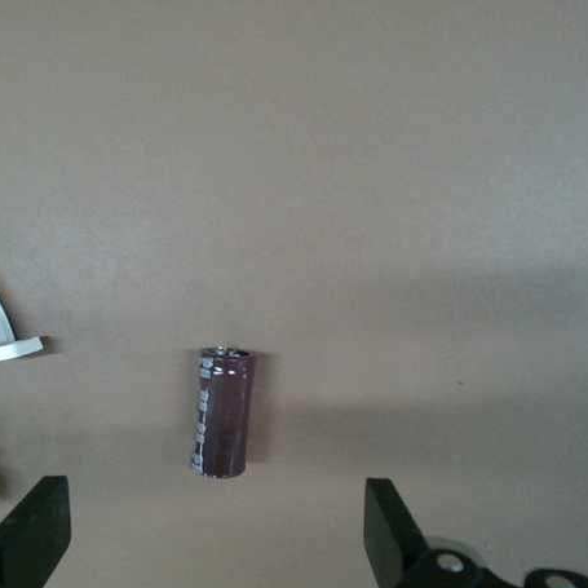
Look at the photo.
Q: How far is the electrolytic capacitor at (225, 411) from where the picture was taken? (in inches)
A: about 10 in
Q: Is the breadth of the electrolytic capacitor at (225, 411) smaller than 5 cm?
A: yes
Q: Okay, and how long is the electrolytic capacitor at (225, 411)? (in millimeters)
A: about 65 mm
